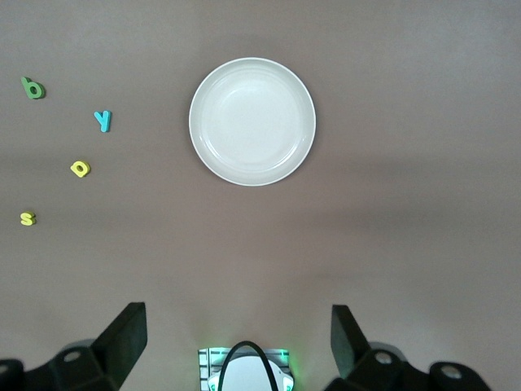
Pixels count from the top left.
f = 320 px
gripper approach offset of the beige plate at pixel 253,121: 36.5 cm
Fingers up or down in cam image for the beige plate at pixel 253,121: up
